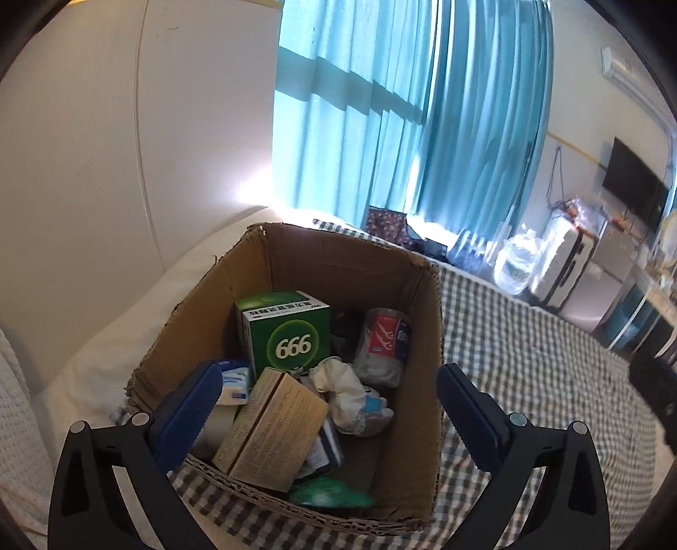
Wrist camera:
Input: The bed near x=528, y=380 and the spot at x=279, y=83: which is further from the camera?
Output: the spot at x=279, y=83
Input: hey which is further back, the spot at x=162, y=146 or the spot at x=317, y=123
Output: the spot at x=317, y=123
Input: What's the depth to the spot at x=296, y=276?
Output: 36.2 cm
